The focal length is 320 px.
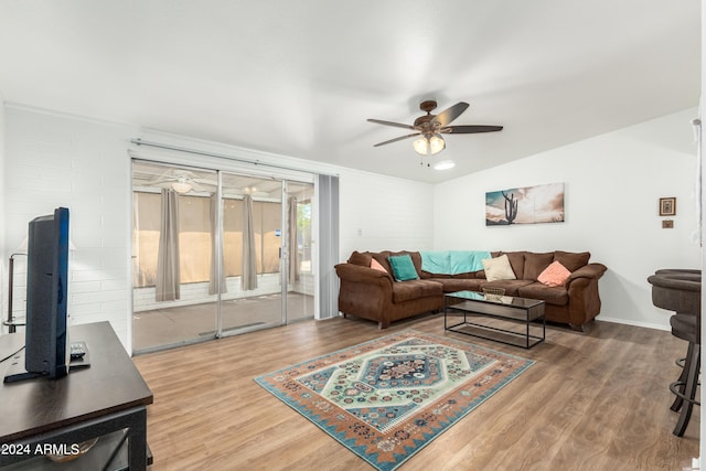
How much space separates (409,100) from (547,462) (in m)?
2.92

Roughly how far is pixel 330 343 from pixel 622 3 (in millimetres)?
3726

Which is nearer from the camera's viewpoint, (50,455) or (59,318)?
(50,455)

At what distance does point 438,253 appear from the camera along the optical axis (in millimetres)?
5789

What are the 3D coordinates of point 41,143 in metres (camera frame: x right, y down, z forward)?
(-2.71, -0.80, 2.80)

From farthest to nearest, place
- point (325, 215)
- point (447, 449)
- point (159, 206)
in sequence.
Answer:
point (325, 215), point (159, 206), point (447, 449)

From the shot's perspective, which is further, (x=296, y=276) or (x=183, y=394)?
(x=296, y=276)

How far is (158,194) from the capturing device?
144 inches

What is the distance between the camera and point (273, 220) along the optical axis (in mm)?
4531

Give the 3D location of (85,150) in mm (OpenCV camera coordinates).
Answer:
(-2495, -792, 3002)

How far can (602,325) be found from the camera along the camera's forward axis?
4.26 m

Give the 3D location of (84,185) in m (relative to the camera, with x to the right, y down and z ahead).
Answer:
(-2.50, -0.46, 2.99)

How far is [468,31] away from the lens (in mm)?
2225

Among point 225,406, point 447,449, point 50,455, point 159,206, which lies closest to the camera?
point 50,455

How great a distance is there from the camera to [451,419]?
2.06 m

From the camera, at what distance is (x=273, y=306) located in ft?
15.0

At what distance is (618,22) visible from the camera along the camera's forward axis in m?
2.30

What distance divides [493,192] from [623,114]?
208 cm

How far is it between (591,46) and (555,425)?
2804mm

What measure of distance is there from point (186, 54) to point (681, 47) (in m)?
3.90

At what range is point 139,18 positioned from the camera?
1874mm

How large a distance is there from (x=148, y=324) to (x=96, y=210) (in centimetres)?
147

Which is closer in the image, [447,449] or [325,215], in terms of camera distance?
[447,449]
